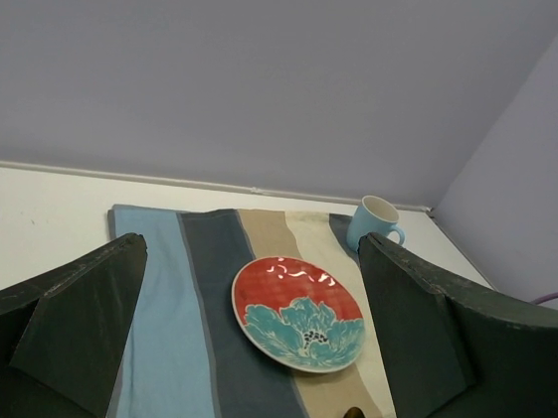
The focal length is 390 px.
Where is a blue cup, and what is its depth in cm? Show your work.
Position in the image: (376, 214)
Opposite edges: (349, 225), (397, 218)
Apparent span = √((397 − 349)² + (225 − 218)²) = 49 px
Physical span ≈ 9.5 cm
Depth = focal length × physical span / apparent span = 390 × 9.5 / 49 = 75.6 cm
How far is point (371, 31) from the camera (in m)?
0.73
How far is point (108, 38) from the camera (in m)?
0.62
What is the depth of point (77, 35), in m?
0.60
